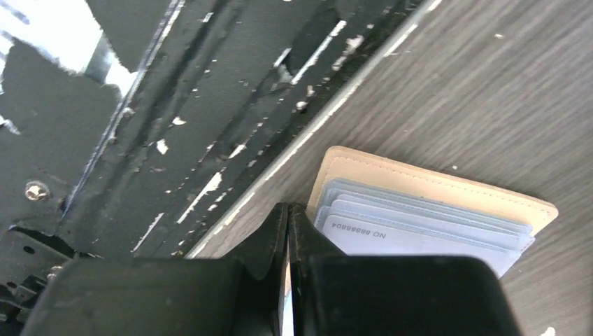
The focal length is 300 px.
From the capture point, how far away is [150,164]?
5.67 inches

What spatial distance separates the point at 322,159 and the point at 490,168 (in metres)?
0.073

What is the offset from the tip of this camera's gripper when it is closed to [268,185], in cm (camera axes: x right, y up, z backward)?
(-0.9, 1.1, 0.5)

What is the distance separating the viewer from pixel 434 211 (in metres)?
0.136

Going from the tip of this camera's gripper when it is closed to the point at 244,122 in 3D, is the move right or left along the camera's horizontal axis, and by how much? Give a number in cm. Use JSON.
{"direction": "left", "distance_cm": 1.8}

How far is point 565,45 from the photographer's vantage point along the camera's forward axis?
0.346ft

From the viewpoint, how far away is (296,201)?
148mm

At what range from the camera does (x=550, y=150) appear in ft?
0.407

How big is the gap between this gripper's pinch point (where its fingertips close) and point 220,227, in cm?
3.9

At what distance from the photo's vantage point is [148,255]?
6.92 inches

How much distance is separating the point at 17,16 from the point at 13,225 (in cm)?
11.3

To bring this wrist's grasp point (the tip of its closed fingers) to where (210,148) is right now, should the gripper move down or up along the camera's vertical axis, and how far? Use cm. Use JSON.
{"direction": "up", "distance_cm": 2.8}

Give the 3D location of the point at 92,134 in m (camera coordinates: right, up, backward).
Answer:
(-0.091, 0.017, -0.136)

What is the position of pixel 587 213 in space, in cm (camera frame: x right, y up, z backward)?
(13.4, -1.9, -13.7)

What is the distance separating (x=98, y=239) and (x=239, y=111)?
0.118 metres

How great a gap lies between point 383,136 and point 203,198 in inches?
3.57

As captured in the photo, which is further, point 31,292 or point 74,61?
point 31,292

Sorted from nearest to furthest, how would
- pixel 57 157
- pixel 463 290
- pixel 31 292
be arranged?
pixel 463 290 < pixel 57 157 < pixel 31 292

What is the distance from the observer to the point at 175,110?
0.425ft

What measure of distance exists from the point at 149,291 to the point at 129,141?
0.411 ft

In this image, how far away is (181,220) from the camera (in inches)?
6.30

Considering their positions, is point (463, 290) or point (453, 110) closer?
point (463, 290)

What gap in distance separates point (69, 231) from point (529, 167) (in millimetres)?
232

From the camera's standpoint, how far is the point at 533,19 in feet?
0.336

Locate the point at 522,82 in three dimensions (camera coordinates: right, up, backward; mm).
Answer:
(86, 33, -112)

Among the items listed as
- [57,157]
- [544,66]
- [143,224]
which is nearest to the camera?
[544,66]
